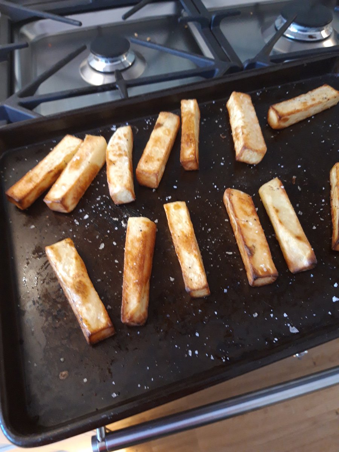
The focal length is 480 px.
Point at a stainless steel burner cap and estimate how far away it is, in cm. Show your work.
Pixel: (111, 60)
Edges: (80, 66), (142, 55)
Size in pixels = √((142 − 80)² + (66 − 55)²) = 63 px
Physical size ≈ 8.2 cm
Depth = focal length × physical size / size in pixels = 480 × 8.2 / 63 = 62.5 cm
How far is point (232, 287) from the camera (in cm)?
50.3
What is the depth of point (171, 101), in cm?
59.9
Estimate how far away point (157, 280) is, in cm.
50.5
